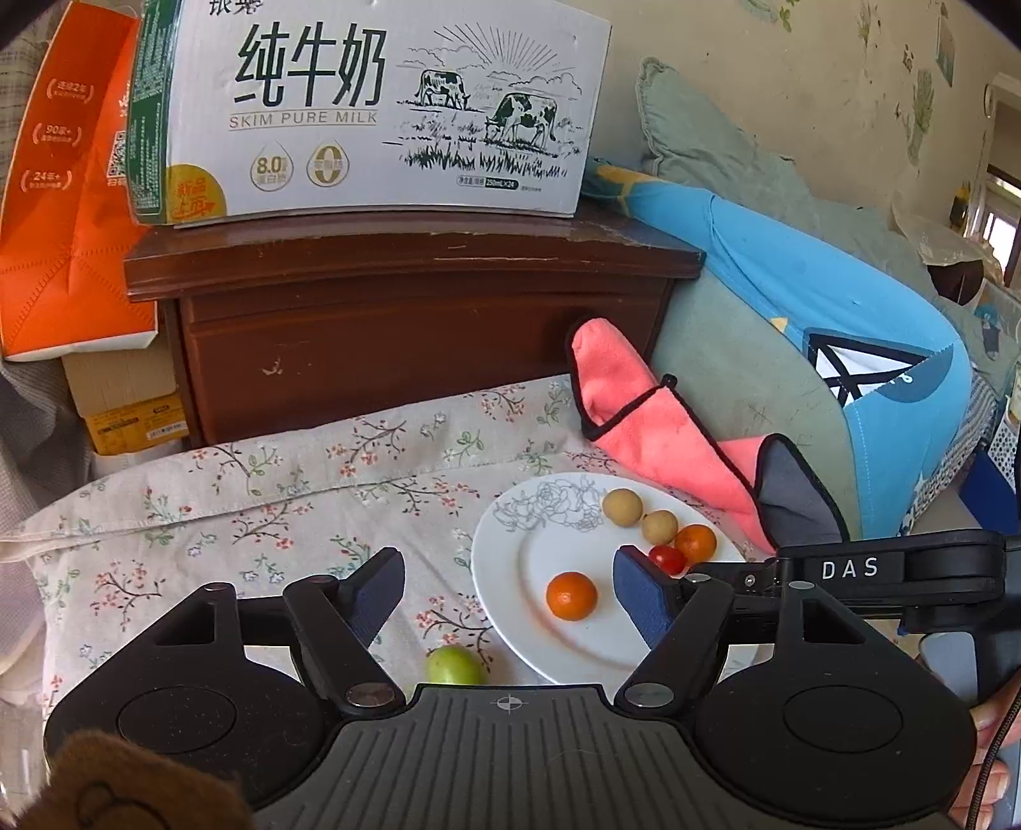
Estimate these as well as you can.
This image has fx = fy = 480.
Report the depth value at the white plate. Measure in mm. Digits only.

297

Is it the small orange citrus or the floral cloth that's closer to the camera?

small orange citrus

how wide would u say the small orange citrus is
Measure in mm. Digits only.

30

Camera-to-dark wooden cabinet range in mm? Digits only.

330

Which one is deeper in the image, the milk carton box or the green fruit?

milk carton box

